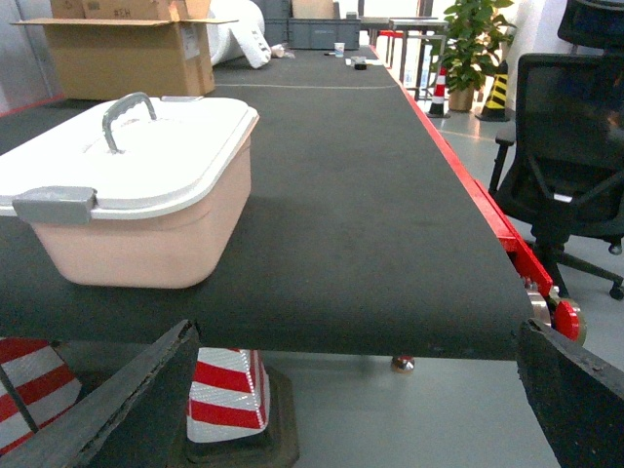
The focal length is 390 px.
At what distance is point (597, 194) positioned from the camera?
52.59 inches

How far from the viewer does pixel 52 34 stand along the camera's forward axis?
1.259m

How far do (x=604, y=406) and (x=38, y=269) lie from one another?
60.5cm

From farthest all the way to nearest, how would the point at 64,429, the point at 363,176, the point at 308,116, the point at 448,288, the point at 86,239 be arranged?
the point at 308,116
the point at 363,176
the point at 448,288
the point at 86,239
the point at 64,429

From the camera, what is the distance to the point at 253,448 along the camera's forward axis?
42.24 inches

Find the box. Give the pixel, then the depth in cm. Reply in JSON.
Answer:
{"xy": [147, 245], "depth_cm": 41.6}

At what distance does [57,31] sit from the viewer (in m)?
1.251

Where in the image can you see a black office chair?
(570, 128)

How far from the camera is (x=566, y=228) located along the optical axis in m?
1.422

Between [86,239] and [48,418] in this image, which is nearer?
[86,239]

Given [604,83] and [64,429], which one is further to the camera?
[604,83]

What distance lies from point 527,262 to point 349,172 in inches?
15.33

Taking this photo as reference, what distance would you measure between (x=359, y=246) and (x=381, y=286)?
9.1cm

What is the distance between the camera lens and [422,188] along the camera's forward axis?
0.735m

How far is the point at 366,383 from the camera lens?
4.339 ft

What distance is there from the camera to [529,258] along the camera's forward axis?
1.743 ft

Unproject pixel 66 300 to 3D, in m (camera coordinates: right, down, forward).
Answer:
(-0.306, 0.071, 0.473)

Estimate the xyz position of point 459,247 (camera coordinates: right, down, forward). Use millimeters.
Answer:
(201, 7, 556)

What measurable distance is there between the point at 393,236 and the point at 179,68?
3.455 feet
